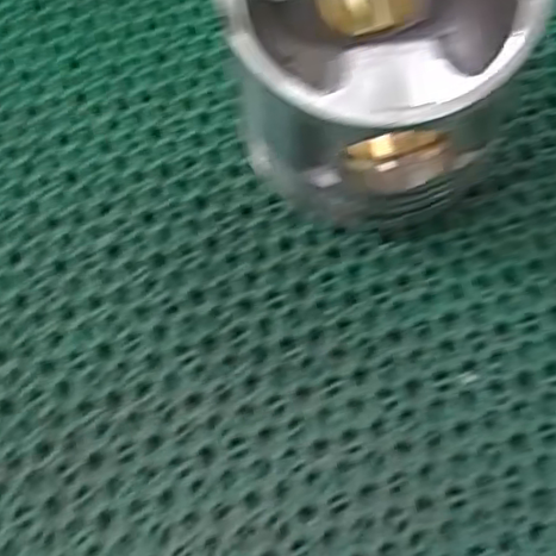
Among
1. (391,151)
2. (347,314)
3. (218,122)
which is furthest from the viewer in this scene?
(218,122)

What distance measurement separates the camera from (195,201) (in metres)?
0.328

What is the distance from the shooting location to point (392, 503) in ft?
0.931

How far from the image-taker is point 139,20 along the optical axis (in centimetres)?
36.4

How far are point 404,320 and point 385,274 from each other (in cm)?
2.1

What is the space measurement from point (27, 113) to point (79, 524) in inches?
7.20

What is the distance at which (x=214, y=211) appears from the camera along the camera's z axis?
326 mm

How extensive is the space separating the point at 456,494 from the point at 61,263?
0.599 feet

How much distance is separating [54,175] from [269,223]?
3.90 inches

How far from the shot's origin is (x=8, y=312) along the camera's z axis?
31.4cm

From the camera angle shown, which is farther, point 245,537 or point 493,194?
point 493,194

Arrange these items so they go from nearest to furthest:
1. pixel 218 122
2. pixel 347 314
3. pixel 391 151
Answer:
1. pixel 391 151
2. pixel 347 314
3. pixel 218 122

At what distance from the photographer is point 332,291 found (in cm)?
31.1

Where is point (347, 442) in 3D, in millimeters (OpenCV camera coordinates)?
(26, 62, 292)

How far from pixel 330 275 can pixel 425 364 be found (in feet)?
0.172

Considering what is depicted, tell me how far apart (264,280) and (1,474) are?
0.407 ft

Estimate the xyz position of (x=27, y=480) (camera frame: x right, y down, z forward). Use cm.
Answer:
(-9.4, 7.5, 29.3)

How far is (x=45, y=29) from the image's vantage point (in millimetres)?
366

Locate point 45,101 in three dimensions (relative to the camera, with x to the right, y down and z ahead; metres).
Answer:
(-0.109, -0.083, 0.351)

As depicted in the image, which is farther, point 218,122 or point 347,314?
point 218,122

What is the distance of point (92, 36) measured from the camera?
36.2 cm

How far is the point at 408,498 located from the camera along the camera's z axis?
0.284 m

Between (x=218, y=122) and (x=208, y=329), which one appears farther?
(x=218, y=122)
